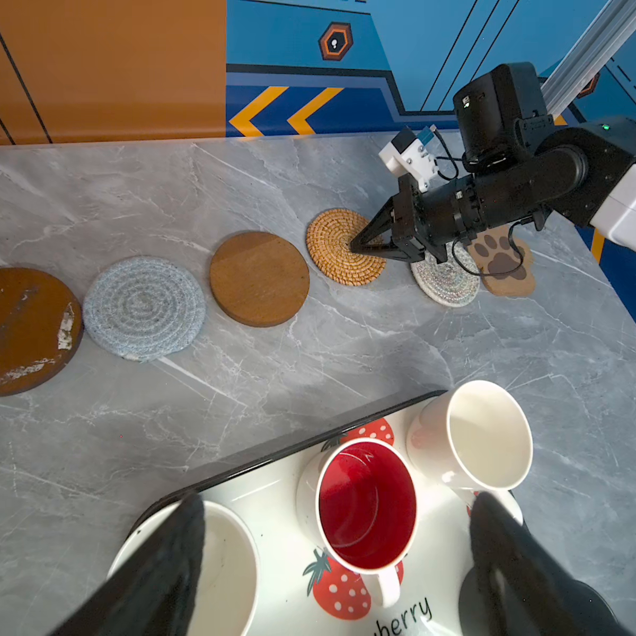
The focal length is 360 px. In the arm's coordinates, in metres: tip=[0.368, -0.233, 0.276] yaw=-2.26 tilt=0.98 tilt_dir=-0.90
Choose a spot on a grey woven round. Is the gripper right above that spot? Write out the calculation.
Grey woven round: pixel (146, 310)
Where the gripper would land: (249, 514)
Gap right in the picture ≈ -0.118 m
Gap up in the picture ≈ 0.167 m
Picture right, in the arm's axes = (cos(yaw), sin(yaw)) = (cos(-2.26), sin(-2.26)) = (-0.636, -0.772)
Picture up, in the arm's axes = (-sin(yaw), cos(yaw)) = (0.772, -0.636)
Move = gap right · picture right + gap up · picture up = -0.118 · (-0.636, -0.772) + 0.167 · (0.772, -0.636) = (0.204, -0.015) m
Target = tip + move = (0.368, -0.233) + (0.204, -0.015) = (0.572, -0.248) m
Length of the move = √(0.204² + (-0.015)²) = 0.205 m
Lined up (within 0.02 m)? 0.205 ≥ 0.02, so no
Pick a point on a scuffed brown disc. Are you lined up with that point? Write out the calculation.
Scuffed brown disc: pixel (0, 332)
Where the gripper would land: (249, 514)
Gap right in the picture ≈ -0.222 m
Gap up in the picture ≈ 0.129 m
Picture right, in the arm's axes = (cos(yaw), sin(yaw)) = (cos(-2.26), sin(-2.26)) = (-0.636, -0.772)
Picture up, in the arm's axes = (-sin(yaw), cos(yaw)) = (0.772, -0.636)
Move = gap right · picture right + gap up · picture up = -0.222 · (-0.636, -0.772) + 0.129 · (0.772, -0.636) = (0.241, 0.089) m
Target = tip + move = (0.368, -0.233) + (0.241, 0.089) = (0.609, -0.144) m
Length of the move = √(0.241² + 0.089²) = 0.257 m
Lined up (within 0.02 m)? 0.257 ≥ 0.02, so no
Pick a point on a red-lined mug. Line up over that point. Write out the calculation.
Red-lined mug: pixel (358, 488)
Where the gripper would land: (249, 514)
Gap right in the picture ≈ 0.098 m
Gap up in the picture ≈ 0.020 m
Picture right, in the arm's axes = (cos(yaw), sin(yaw)) = (cos(-2.26), sin(-2.26)) = (-0.636, -0.772)
Picture up, in the arm's axes = (-sin(yaw), cos(yaw)) = (0.772, -0.636)
Move = gap right · picture right + gap up · picture up = 0.098 · (-0.636, -0.772) + 0.020 · (0.772, -0.636) = (-0.047, -0.088) m
Target = tip + move = (0.368, -0.233) + (-0.047, -0.088) = (0.321, -0.321) m
Length of the move = √((-0.047)² + (-0.088)²) = 0.100 m
Lined up to begin with (within 0.02 m)? 0.100 ≥ 0.02, so no
